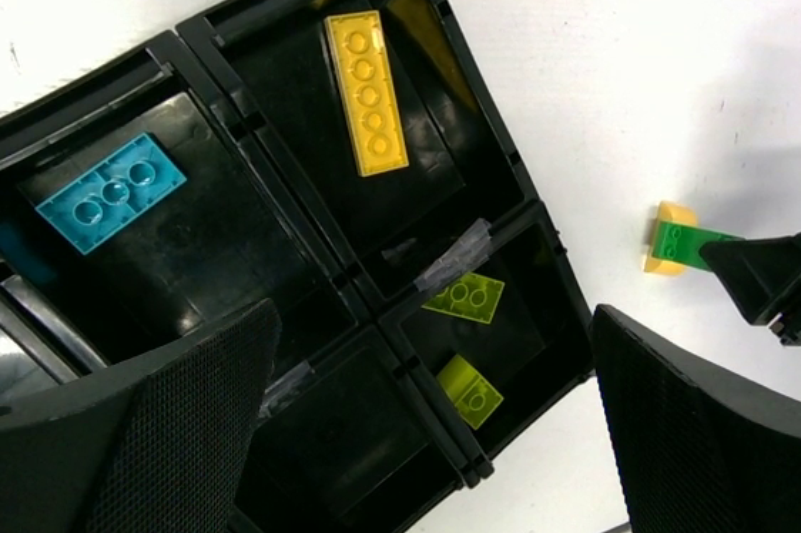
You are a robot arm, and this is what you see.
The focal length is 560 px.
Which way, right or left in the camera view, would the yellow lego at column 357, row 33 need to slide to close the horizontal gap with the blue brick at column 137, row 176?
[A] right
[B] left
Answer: B
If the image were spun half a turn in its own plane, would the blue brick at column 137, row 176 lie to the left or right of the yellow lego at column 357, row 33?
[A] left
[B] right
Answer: B
